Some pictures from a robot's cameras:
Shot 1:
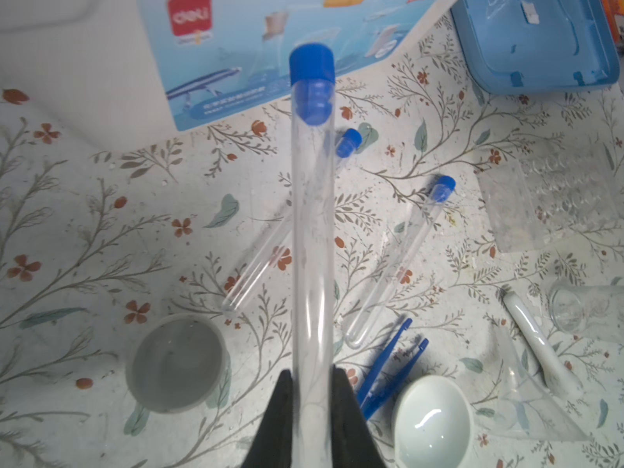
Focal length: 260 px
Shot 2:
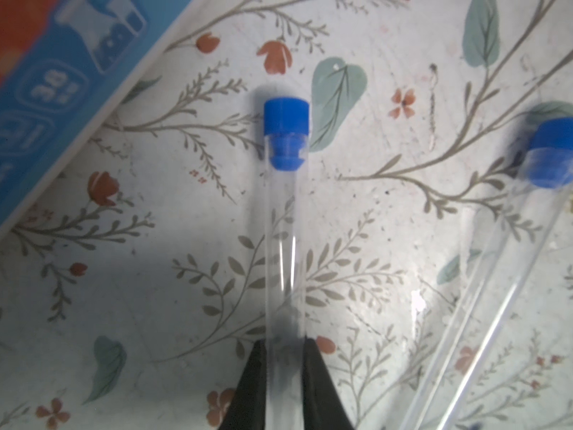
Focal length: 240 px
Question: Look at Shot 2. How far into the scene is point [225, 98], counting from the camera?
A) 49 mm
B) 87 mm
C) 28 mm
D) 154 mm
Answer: B

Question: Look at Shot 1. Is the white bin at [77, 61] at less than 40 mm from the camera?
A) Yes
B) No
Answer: B

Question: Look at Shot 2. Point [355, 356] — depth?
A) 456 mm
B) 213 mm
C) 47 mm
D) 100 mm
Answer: D

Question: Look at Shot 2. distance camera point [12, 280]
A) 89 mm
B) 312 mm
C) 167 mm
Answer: A

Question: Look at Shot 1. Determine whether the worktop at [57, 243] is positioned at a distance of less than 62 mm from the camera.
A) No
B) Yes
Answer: A

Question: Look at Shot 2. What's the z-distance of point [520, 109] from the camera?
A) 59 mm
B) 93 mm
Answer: B

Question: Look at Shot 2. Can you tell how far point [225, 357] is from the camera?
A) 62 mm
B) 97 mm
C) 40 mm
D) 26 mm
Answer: B

